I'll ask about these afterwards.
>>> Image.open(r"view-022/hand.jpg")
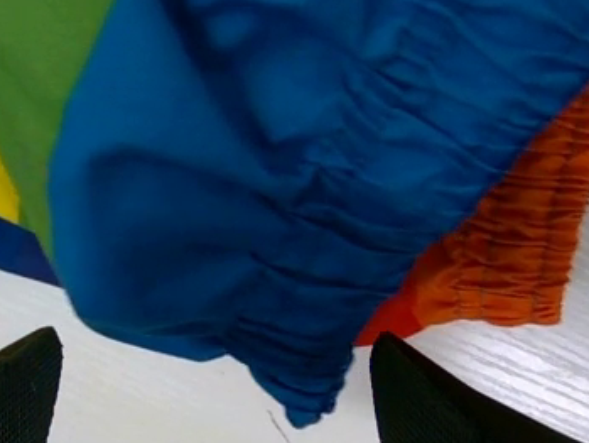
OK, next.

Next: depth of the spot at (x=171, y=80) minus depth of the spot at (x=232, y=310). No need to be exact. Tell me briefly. Around -29 mm, I think.
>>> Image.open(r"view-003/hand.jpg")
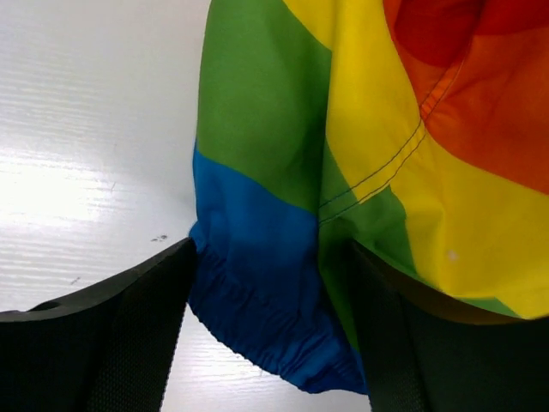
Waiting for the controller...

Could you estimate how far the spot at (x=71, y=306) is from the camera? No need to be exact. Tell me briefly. Roughly 80 mm from the viewpoint.
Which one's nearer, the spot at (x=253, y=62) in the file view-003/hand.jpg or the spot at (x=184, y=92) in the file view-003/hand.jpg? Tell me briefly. I'd say the spot at (x=253, y=62) in the file view-003/hand.jpg.
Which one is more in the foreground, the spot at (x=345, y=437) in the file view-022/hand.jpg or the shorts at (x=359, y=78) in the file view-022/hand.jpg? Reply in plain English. The shorts at (x=359, y=78) in the file view-022/hand.jpg, by the look of it.
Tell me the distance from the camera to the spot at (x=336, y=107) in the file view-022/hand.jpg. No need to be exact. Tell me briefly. That's 94 mm.
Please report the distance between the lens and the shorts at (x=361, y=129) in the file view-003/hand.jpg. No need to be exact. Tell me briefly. Approximately 154 mm.
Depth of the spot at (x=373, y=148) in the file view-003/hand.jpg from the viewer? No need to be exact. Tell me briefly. Its depth is about 158 mm.
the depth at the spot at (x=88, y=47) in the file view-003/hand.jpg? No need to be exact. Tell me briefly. It's roughly 221 mm from the lens.
